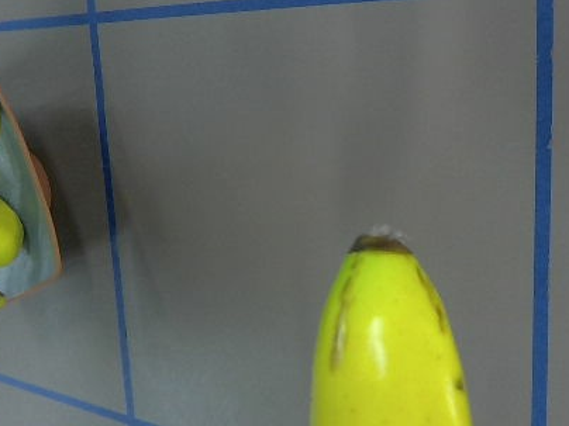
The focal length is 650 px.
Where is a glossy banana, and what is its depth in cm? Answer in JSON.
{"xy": [395, 380], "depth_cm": 14.4}
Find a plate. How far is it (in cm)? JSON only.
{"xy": [30, 207], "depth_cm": 60.9}
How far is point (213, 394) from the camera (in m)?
0.592
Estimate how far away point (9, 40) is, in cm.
65.5
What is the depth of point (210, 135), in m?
0.546
